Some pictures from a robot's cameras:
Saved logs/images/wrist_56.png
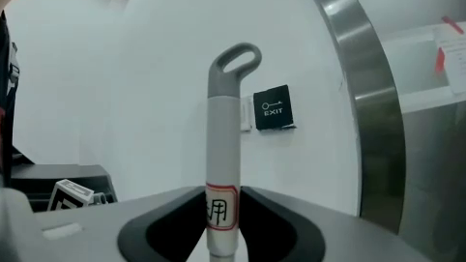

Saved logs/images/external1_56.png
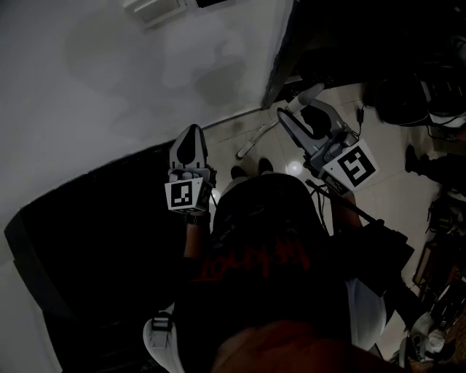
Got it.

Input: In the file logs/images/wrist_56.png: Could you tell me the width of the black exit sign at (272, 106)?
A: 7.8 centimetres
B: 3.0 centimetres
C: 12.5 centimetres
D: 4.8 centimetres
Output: A
